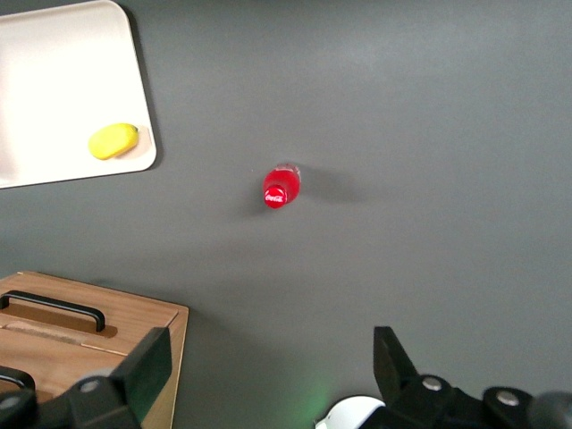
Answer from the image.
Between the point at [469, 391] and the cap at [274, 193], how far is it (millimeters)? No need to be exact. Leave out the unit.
589
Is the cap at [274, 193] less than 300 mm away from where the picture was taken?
No
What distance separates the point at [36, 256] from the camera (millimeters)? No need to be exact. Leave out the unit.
646
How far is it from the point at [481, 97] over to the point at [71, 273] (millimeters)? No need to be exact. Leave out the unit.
789
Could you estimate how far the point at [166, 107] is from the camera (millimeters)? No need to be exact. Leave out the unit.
567
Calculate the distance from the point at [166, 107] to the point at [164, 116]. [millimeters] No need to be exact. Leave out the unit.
15
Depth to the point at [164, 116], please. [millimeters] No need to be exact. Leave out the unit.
571
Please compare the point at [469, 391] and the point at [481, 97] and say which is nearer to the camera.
point at [481, 97]
